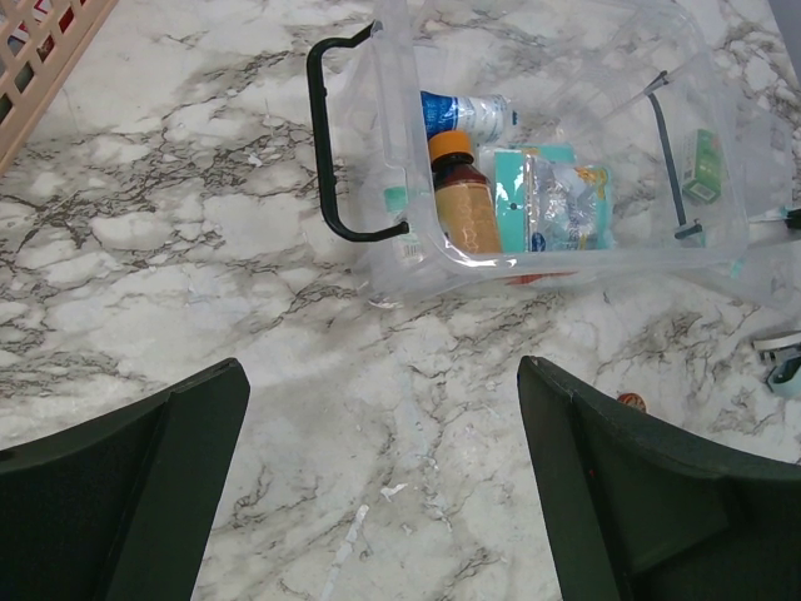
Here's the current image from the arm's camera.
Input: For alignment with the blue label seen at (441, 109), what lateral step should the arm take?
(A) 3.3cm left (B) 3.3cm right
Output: B
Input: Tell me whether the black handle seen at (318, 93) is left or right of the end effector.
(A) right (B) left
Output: B
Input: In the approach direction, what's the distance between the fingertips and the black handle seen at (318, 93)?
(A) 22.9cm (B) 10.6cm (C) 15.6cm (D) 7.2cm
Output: C
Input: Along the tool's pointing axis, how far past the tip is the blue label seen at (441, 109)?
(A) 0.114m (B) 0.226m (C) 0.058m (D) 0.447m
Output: B
